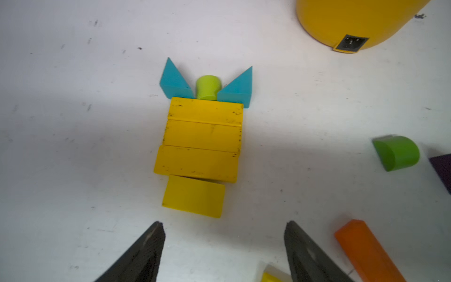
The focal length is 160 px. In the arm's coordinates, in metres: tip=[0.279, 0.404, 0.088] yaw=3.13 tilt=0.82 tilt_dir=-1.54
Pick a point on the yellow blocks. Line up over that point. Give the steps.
Yellow blocks: at (202, 136)
Going straight down, the gripper lands at: (227, 219)
Gap right in the picture ≈ -0.028 m
Gap up in the picture ≈ 0.081 m
Picture right, in the arm's axes = (cos(yaw), sin(yaw)) = (cos(3.13), sin(3.13)) = (-1.000, 0.012)
Picture up, in the arm's axes = (-sin(yaw), cos(yaw)) = (-0.012, -1.000)
Move = gap right · picture right + gap up · picture up = -0.028 · (-1.000, 0.012) + 0.081 · (-0.012, -1.000) = (0.027, -0.081) m
New position = tip + move = (0.279, 0.404) + (0.027, -0.081) = (0.306, 0.323) m
Distance to move = √(0.027² + (-0.081)²) = 0.085 m
Lined up before the move (within 0.02 m)? 0.085 ≥ 0.02, so no
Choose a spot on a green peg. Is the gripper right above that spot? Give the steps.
Green peg: at (208, 86)
Going straight down, the gripper lands at: (227, 219)
Gap right in the picture ≈ -0.025 m
Gap up in the picture ≈ 0.143 m
Picture right, in the arm's axes = (cos(yaw), sin(yaw)) = (cos(3.13), sin(3.13)) = (-1.000, 0.012)
Picture up, in the arm's axes = (-sin(yaw), cos(yaw)) = (-0.012, -1.000)
Move = gap right · picture right + gap up · picture up = -0.025 · (-1.000, 0.012) + 0.143 · (-0.012, -1.000) = (0.023, -0.143) m
New position = tip + move = (0.279, 0.404) + (0.023, -0.143) = (0.302, 0.261) m
Distance to move = √(0.023² + (-0.143)²) = 0.145 m
Lined up (within 0.02 m)? 0.145 ≥ 0.02, so no
